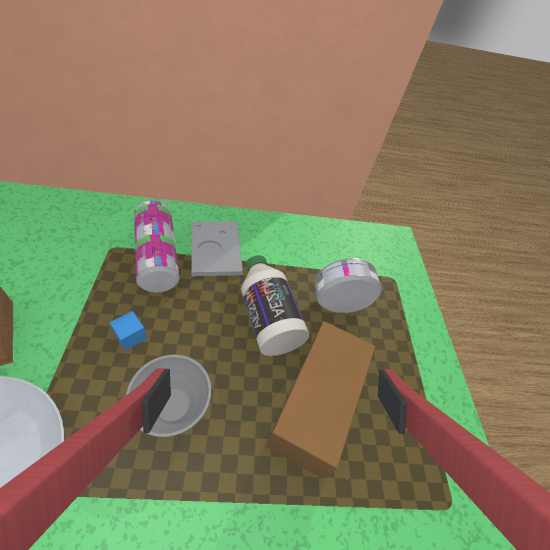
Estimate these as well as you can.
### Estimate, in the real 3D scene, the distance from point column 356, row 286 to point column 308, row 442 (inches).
Roughly 7.7 inches.

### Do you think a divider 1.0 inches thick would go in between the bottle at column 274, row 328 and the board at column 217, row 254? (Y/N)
N.

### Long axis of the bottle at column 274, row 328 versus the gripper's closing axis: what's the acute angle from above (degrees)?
Roughly 72°.

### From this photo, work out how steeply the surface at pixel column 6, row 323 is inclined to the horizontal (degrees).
Roughly 90°.

